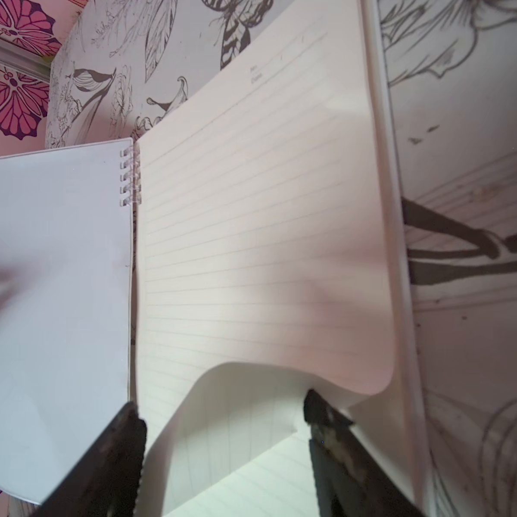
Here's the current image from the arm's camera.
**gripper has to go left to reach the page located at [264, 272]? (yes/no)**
No

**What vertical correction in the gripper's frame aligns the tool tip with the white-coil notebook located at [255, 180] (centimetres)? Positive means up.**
5.5

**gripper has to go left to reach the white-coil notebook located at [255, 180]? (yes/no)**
No

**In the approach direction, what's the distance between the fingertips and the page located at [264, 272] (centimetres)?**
5.5

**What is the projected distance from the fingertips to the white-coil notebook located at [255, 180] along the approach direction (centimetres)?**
7.7

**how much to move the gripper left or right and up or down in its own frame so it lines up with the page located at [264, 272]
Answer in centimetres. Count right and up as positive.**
(1.8, 2.1)

